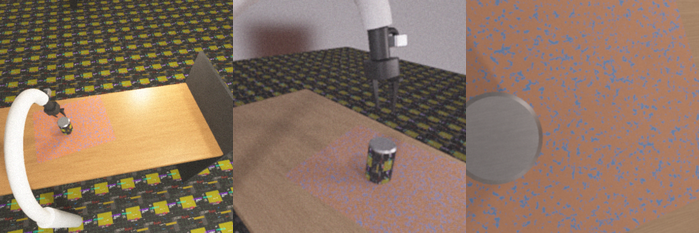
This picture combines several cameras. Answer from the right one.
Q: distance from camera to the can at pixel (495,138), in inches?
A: I'd estimate 9.2 inches.
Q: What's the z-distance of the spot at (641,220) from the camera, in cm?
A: The spot at (641,220) sits about 38.7 centimeters away.
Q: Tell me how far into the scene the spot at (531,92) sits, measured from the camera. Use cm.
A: Its depth is about 35.3 centimeters.
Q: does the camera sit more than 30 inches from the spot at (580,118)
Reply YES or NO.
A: NO
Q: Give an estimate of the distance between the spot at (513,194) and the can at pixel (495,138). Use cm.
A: It's about 13.1 centimeters.
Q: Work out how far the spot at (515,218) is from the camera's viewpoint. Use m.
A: It's 0.340 meters away.
